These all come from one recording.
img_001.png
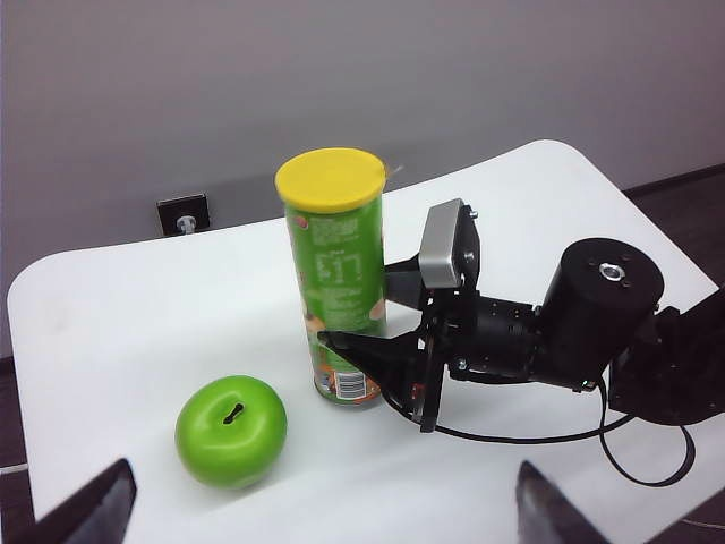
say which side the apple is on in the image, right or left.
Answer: left
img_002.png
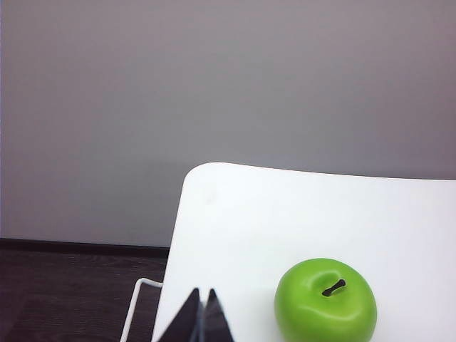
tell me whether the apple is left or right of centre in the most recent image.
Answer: right
